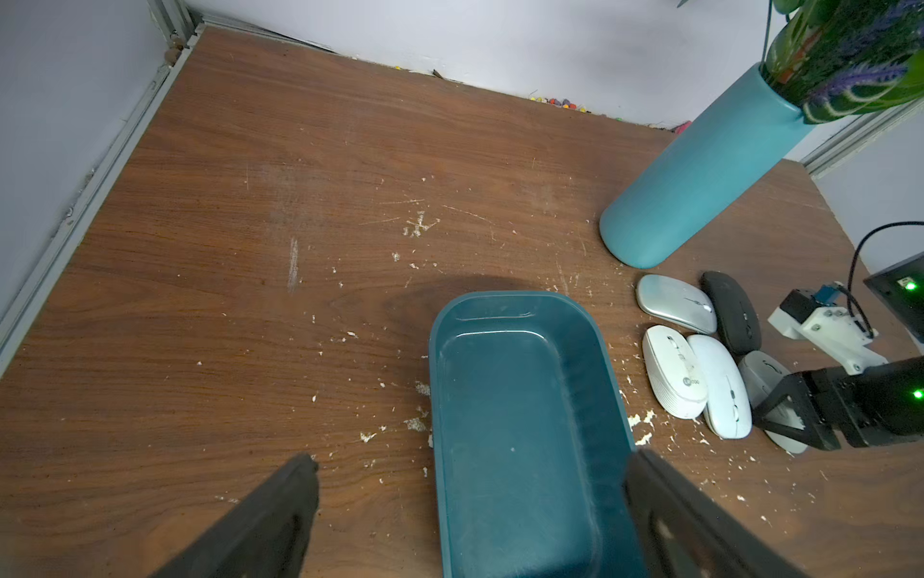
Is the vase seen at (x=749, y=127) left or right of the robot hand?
right
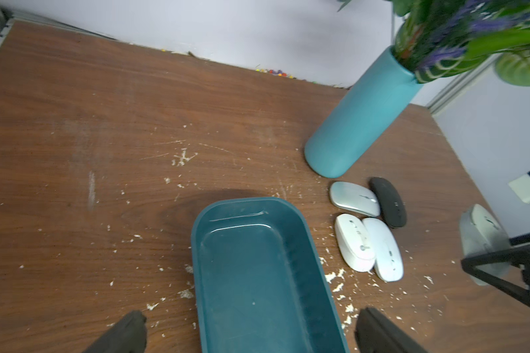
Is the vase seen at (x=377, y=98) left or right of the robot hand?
right
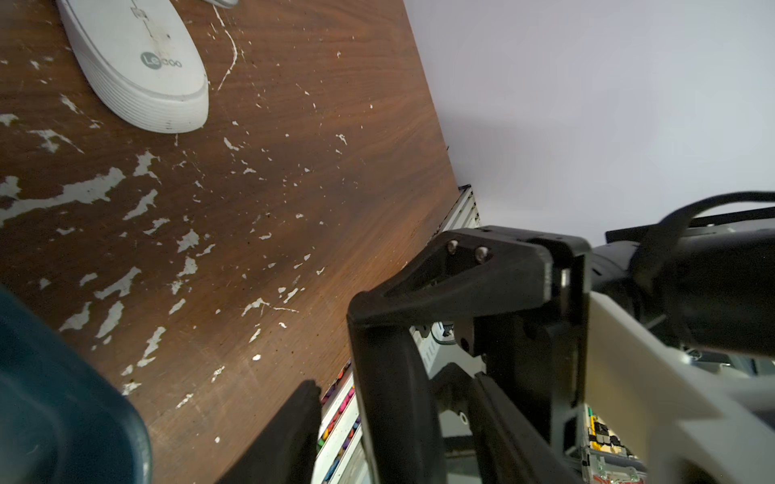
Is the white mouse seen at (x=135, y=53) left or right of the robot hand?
left
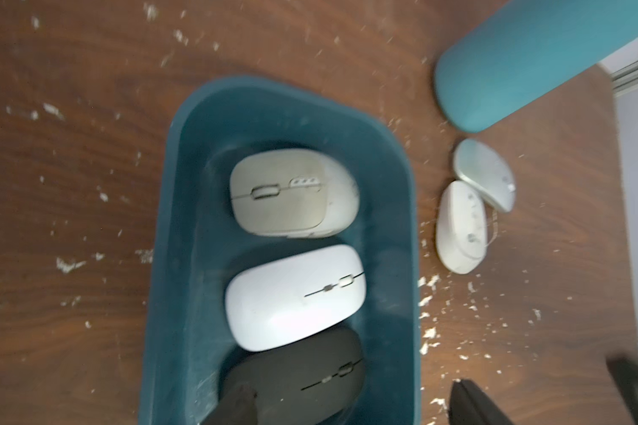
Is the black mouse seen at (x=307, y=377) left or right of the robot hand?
left
